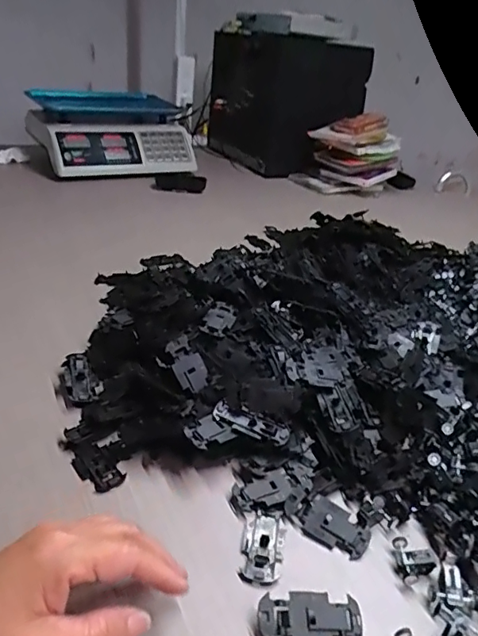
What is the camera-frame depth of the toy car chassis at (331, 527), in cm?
38.0
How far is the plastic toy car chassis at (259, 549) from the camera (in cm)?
36.4
